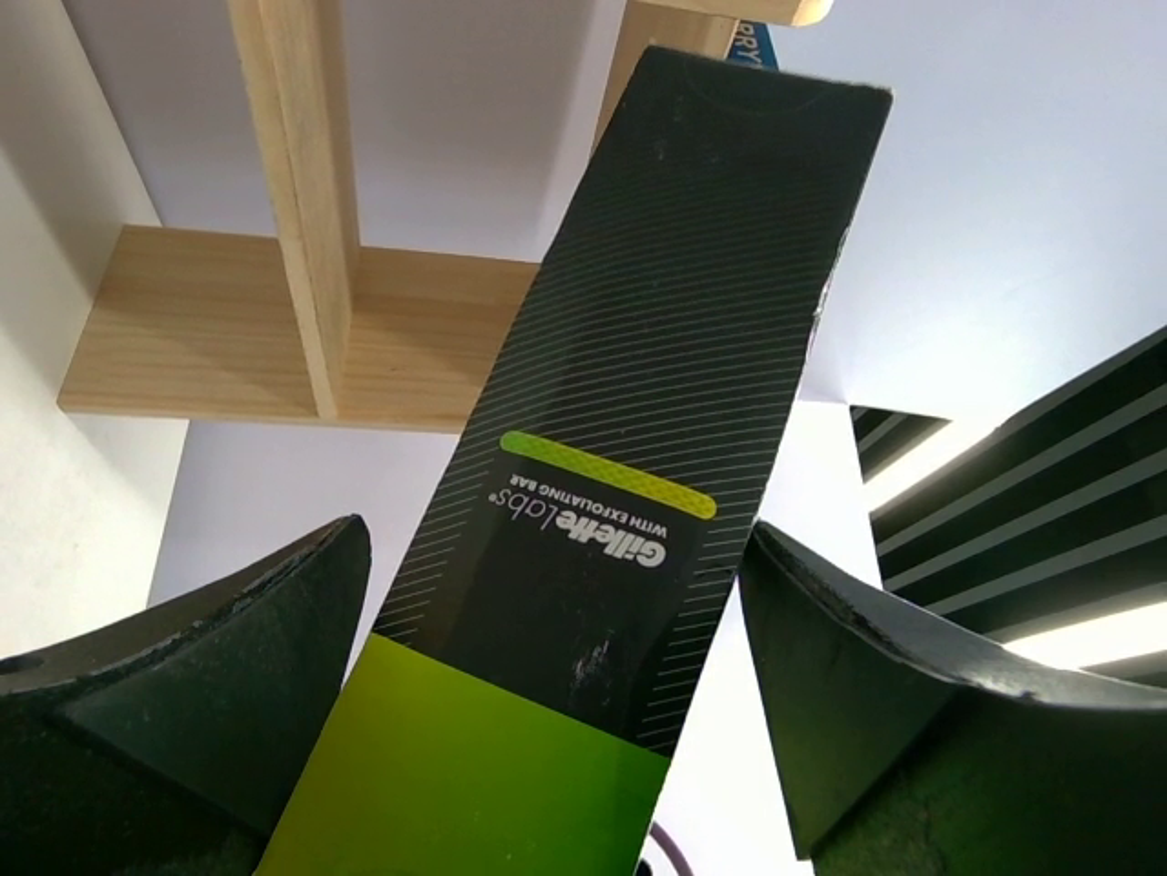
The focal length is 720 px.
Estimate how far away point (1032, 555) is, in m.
1.832
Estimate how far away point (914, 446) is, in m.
2.076
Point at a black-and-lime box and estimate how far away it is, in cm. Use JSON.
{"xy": [507, 719], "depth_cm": 10.6}
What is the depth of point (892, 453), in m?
2.171
